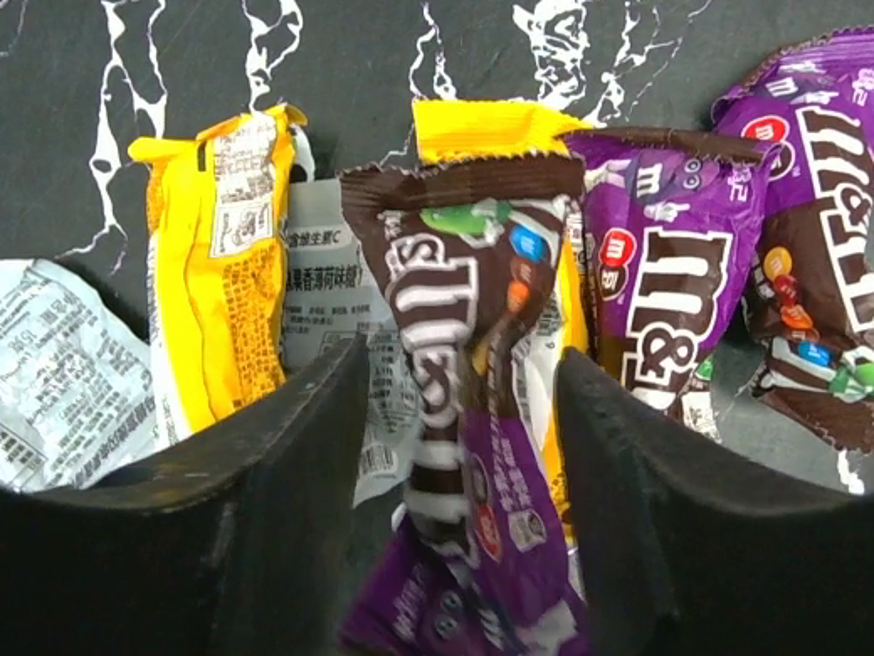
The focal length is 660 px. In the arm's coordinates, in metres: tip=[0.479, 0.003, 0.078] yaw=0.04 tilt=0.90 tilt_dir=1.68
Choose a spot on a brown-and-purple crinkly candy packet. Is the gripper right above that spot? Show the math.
Brown-and-purple crinkly candy packet: pixel (478, 254)
Where the gripper would land: (457, 359)
Gap right in the picture ≈ 0.005 m
Gap up in the picture ≈ 0.024 m
Picture right, in the arm's axes = (cos(yaw), sin(yaw)) = (cos(0.04), sin(0.04)) = (0.999, 0.040)
Picture up, in the arm's axes = (-sin(yaw), cos(yaw)) = (-0.040, 0.999)
Move = gap right × picture right + gap up × picture up = 0.005 × (0.999, 0.040) + 0.024 × (-0.040, 0.999) = (0.004, 0.024) m
Target = tip + move = (0.479, 0.003) + (0.004, 0.024) = (0.483, 0.027) m
Distance to move = √(0.004² + 0.024²) = 0.024 m
Lined up (within 0.02 m)? 0.024 ≥ 0.02, so no
